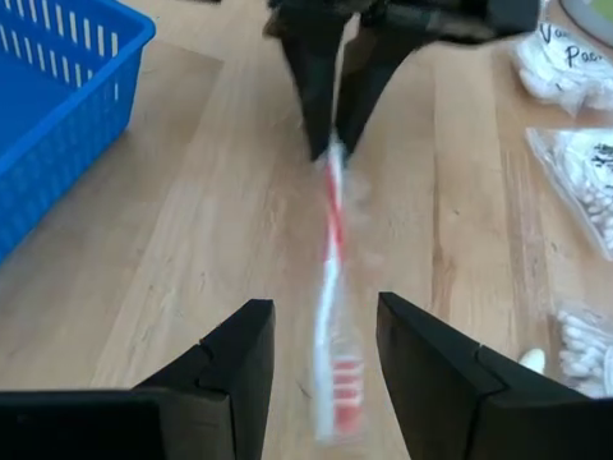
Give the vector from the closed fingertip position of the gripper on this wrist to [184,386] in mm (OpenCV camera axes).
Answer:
(-22, 3, -51)

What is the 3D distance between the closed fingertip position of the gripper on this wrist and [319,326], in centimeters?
7.9

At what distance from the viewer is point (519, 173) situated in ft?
0.886

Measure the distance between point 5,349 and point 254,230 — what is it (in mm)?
111

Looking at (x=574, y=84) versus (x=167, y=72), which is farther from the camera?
(x=574, y=84)

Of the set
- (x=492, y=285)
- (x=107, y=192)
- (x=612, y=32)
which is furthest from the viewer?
(x=612, y=32)

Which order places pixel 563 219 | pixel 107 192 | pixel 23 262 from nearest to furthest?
pixel 23 262, pixel 107 192, pixel 563 219

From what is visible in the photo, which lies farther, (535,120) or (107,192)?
(535,120)

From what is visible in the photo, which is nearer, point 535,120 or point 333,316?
point 333,316

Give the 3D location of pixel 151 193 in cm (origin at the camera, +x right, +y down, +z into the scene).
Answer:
(-7.4, -1.7, 19.4)

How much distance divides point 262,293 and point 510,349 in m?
0.125

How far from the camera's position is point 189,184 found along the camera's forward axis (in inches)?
7.93

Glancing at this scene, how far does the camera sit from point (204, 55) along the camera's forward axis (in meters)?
0.246

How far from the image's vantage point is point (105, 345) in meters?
0.157

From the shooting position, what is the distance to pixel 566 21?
0.387 meters

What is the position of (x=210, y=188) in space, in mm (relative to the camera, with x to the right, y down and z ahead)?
(-48, -21, 204)

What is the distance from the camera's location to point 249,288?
0.185 metres

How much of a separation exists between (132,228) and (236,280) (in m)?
0.053

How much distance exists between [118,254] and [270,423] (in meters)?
0.095

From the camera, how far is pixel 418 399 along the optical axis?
8.1cm

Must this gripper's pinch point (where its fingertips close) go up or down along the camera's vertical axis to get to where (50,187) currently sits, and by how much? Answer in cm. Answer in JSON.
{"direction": "up", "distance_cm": 3.7}

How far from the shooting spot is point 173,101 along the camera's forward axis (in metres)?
0.223

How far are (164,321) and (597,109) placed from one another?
34.9 centimetres

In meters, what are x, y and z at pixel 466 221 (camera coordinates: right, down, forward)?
(0.090, -0.005, 0.238)

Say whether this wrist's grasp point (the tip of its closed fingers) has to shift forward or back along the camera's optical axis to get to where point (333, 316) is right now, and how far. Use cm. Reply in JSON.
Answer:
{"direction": "forward", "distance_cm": 8.0}

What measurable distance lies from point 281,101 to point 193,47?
0.064 m

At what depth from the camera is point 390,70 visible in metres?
0.204
